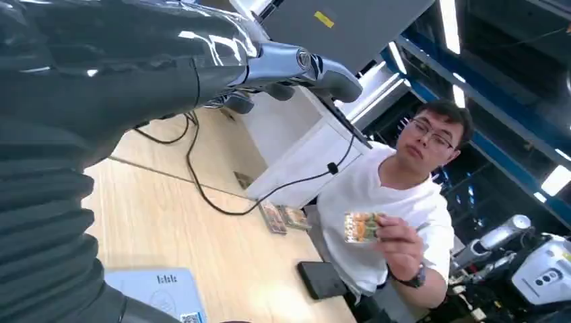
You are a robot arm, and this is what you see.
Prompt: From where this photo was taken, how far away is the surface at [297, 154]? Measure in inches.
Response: 23.1 in

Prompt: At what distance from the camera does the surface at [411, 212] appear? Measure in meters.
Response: 0.725 m

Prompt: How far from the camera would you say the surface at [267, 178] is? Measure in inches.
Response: 23.6 in

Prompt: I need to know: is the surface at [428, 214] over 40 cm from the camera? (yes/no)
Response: Yes

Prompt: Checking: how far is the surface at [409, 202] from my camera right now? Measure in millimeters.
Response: 728 mm

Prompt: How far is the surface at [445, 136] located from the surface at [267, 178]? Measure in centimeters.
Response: 41.5 cm

